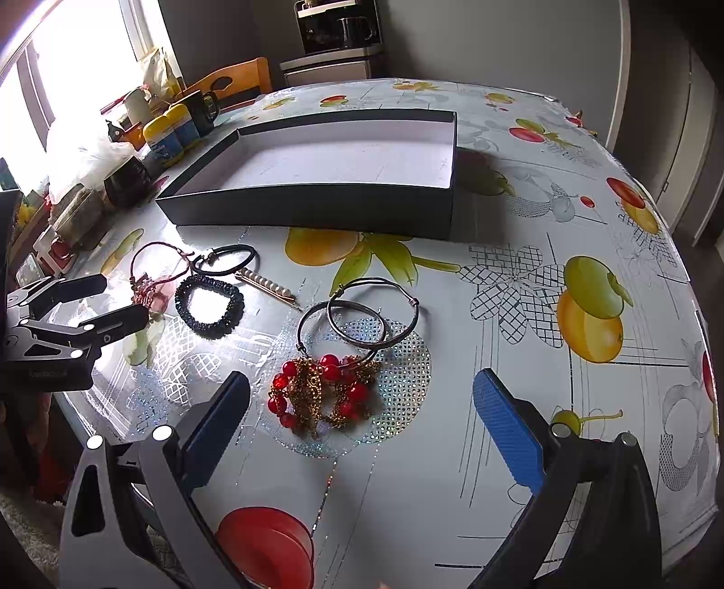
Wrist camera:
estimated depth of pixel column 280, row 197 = 188 mm
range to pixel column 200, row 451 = 65 mm
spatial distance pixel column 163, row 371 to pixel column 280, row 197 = 151 mm
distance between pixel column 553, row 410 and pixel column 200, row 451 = 151 mm
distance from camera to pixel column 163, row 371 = 152 mm
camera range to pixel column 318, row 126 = 293 mm
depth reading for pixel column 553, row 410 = 105 mm
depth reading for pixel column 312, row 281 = 178 mm
